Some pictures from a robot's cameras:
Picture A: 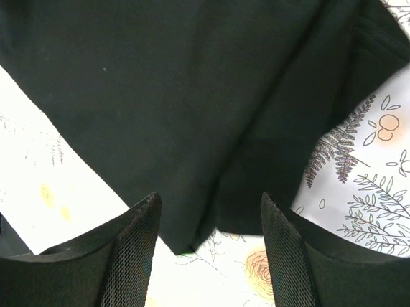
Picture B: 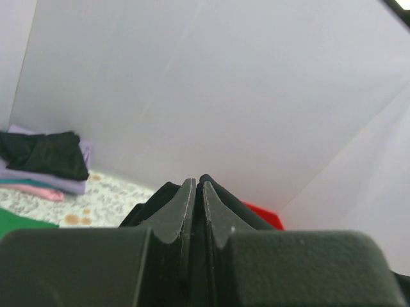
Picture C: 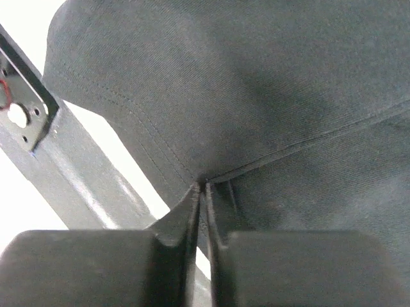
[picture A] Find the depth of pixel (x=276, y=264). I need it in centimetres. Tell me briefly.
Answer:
In camera coordinates, pixel (x=276, y=264) has a depth of 10.8 cm.
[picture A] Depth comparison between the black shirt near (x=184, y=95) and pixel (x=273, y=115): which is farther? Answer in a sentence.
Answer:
Out of the black shirt near (x=184, y=95) and pixel (x=273, y=115), the one further from the camera is the black shirt near (x=184, y=95).
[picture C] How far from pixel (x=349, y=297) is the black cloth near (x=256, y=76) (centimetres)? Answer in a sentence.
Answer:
Between the black cloth near (x=256, y=76) and pixel (x=349, y=297), the distance is 10.4 cm.
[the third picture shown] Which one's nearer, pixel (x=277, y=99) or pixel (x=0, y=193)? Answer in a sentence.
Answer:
Weighing pixel (x=277, y=99) against pixel (x=0, y=193) for camera distance, the nearer is pixel (x=277, y=99).
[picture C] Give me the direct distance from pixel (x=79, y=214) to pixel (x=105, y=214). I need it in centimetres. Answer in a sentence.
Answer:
Taking depth into account, pixel (x=79, y=214) and pixel (x=105, y=214) are 3.9 cm apart.
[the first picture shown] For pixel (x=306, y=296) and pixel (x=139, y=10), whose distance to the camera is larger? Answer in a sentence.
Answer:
Of pixel (x=306, y=296) and pixel (x=139, y=10), the more distant from the viewpoint is pixel (x=139, y=10).
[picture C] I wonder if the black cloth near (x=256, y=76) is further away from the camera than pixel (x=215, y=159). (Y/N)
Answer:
N
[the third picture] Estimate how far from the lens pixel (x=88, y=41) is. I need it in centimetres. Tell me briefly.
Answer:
Looking through the camera, pixel (x=88, y=41) is about 14.5 cm away.
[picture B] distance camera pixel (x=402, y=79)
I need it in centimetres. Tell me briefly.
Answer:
The depth of pixel (x=402, y=79) is 95.7 cm.
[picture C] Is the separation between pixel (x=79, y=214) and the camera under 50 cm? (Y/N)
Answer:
Y
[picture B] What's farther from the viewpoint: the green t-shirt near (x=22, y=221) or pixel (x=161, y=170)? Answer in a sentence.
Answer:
When the green t-shirt near (x=22, y=221) and pixel (x=161, y=170) are compared by camera distance, the farther is pixel (x=161, y=170).
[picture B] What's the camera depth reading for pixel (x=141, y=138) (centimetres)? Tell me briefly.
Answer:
The range from the camera to pixel (x=141, y=138) is 93.2 cm.
